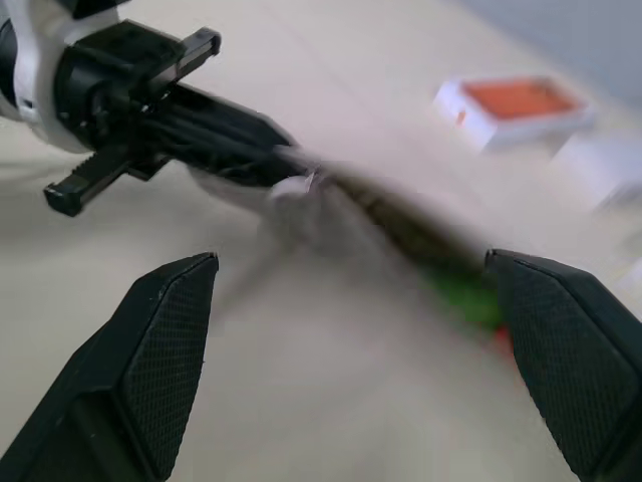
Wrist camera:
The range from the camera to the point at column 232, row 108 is 185 mm.
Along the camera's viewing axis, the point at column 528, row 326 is 82 mm out.
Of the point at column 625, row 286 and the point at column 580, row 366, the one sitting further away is the point at column 625, row 286.
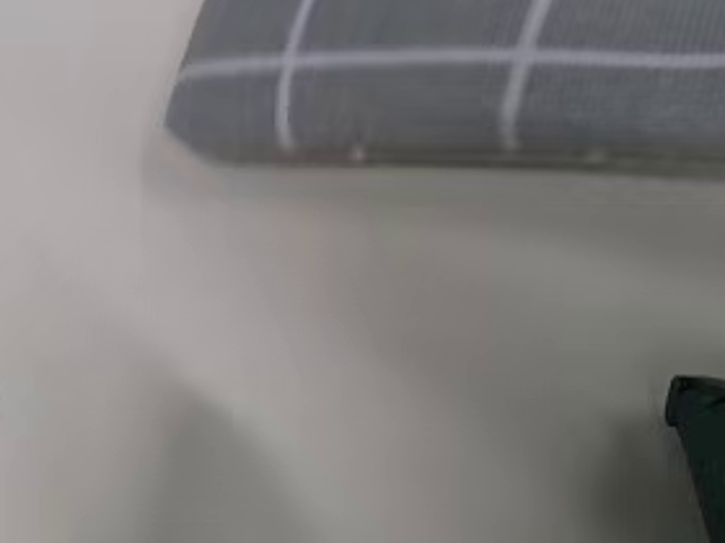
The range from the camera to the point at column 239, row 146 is 145 mm.
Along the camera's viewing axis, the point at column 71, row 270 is 152 mm out.
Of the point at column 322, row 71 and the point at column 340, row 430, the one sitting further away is the point at column 322, row 71.
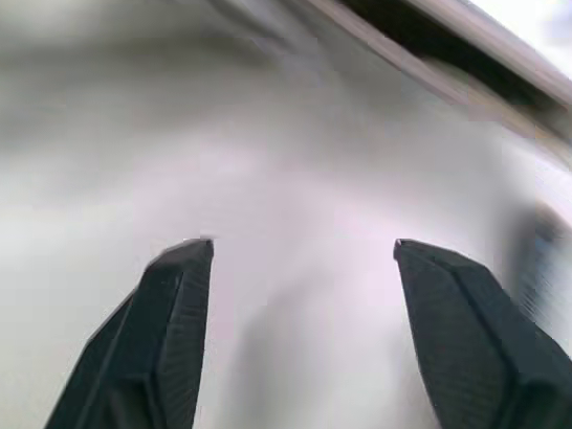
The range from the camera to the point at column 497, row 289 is 72 mm.
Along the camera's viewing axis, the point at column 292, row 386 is 115 mm out.
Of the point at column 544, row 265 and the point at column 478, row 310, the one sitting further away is the point at column 544, row 265.
